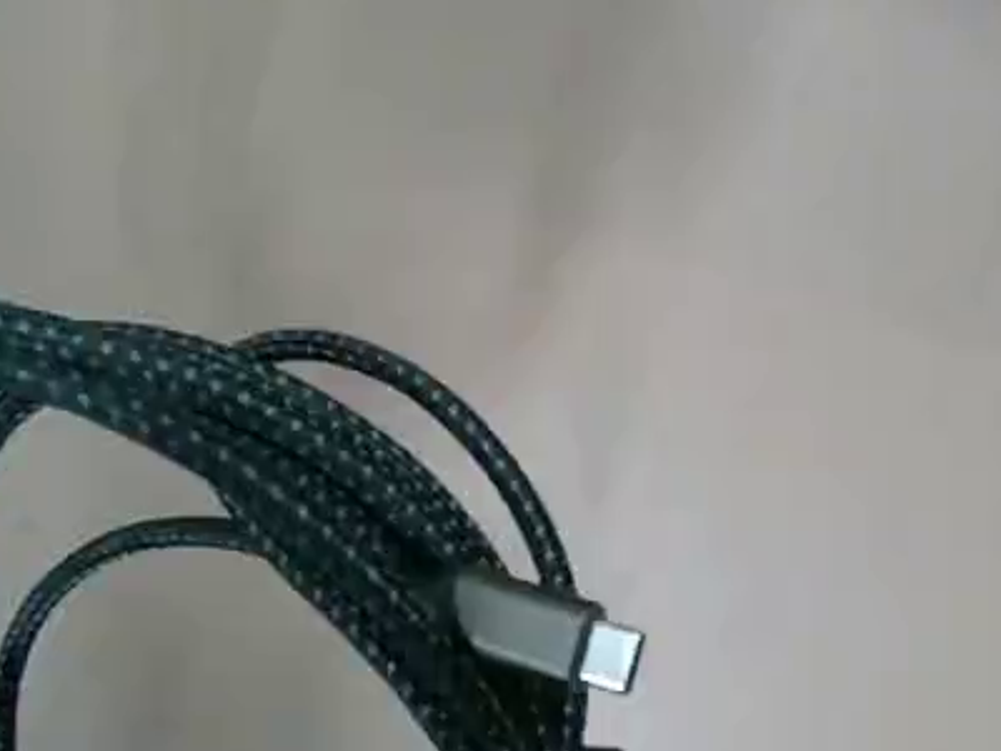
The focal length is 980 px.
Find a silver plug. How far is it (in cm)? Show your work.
Location: (546, 632)
Edge pixels: (450, 596), (635, 666)
Span in pixels = sqrt((635 - 450)^2 + (666 - 596)^2) = 198 px
Actual span ≈ 2.5 cm
Depth = focal length * actual span / span in pixels = 980 * 2.5 / 198 = 12.4 cm
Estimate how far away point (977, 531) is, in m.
0.364
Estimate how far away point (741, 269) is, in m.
0.342
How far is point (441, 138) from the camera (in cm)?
33.3
